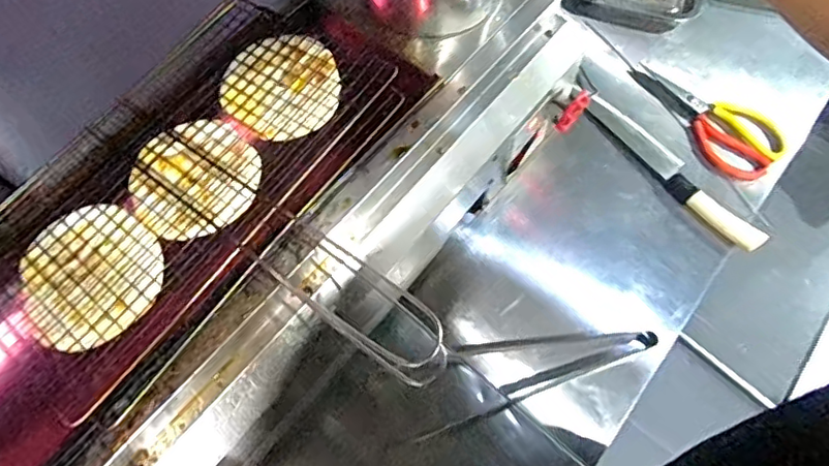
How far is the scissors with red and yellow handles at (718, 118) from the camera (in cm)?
82.7
